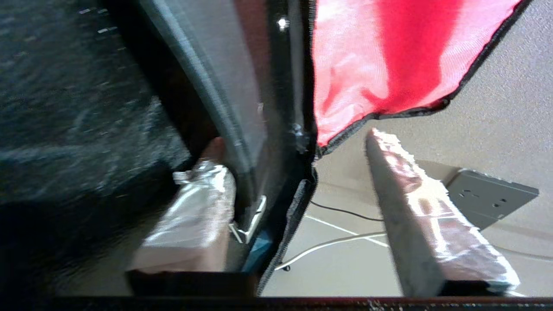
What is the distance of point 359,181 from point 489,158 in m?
0.220

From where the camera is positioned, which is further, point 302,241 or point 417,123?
point 302,241

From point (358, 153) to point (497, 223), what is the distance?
0.777ft

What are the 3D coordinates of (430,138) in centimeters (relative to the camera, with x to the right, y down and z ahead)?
(20.4, -2.5, 35.9)

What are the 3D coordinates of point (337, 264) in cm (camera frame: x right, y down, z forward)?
(16.3, 27.7, 71.4)

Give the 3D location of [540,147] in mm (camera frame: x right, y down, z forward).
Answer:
(290, -10, 296)

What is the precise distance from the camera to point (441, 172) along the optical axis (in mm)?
399

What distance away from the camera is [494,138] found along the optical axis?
31.5 cm

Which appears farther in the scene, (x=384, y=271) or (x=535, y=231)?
(x=384, y=271)

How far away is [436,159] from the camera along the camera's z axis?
385 mm

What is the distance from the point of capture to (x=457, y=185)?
0.400 m

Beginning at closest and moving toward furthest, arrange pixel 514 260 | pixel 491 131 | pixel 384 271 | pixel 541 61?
pixel 541 61, pixel 491 131, pixel 514 260, pixel 384 271

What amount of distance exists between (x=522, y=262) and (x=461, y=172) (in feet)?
0.815

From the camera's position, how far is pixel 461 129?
12.91 inches

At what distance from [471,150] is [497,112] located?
0.067 meters

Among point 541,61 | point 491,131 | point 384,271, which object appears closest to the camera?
point 541,61

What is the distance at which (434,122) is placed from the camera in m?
0.337

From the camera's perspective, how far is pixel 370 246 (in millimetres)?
721

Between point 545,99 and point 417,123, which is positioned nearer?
point 545,99

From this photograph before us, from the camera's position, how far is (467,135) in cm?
33.0

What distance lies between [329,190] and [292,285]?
28.2cm

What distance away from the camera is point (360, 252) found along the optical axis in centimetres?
71.8

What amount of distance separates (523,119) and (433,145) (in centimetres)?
10.1
